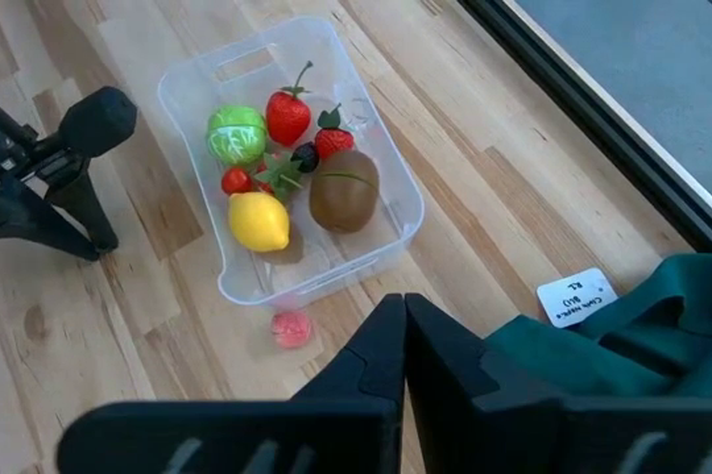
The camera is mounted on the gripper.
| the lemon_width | 5 centimetres. |
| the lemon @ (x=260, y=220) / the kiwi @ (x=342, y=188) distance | 7 centimetres. |
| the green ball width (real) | 5 centimetres. |
